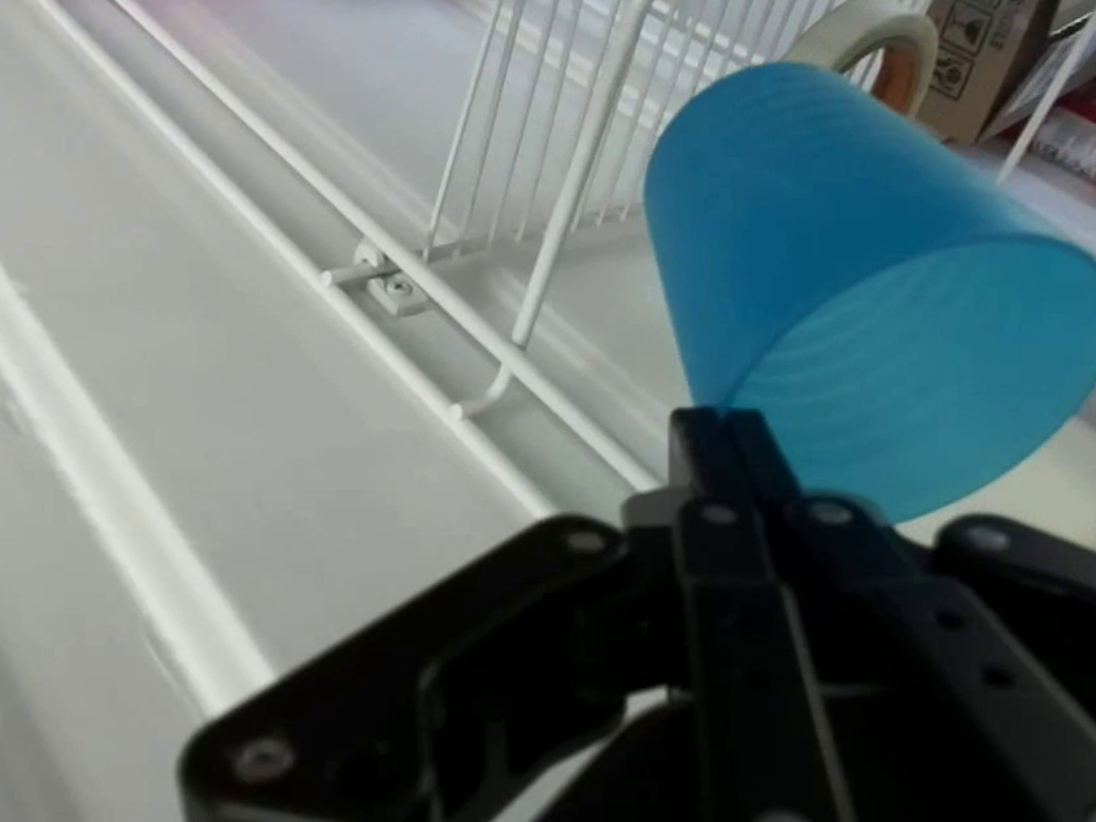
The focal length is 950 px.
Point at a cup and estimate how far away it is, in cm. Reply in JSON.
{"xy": [855, 199], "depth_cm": 15.6}
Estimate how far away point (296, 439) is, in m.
0.24
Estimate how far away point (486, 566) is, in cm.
11.5
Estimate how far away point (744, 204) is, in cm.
16.9
